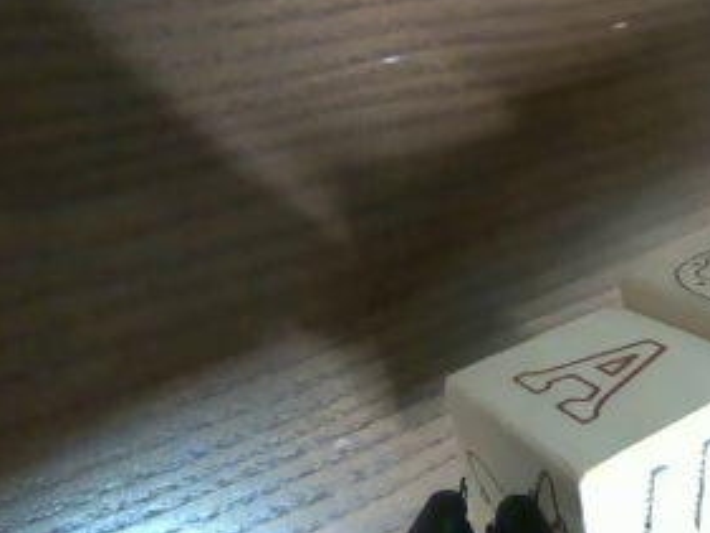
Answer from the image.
Question: Say whether pixel (675, 519) sits closer to the lens than pixel (193, 400) does. (yes/no)
Answer: yes

Question: Pixel (210, 147) and pixel (554, 185): which one is nearer to the camera?
Answer: Pixel (210, 147) is the nearer one.

Question: Is pixel (276, 243) less than 0.2 m out from the lens? (yes/no)
Answer: yes

Question: From the camera, how far is pixel (319, 109) in metres?
Answer: Approximately 0.123 m.

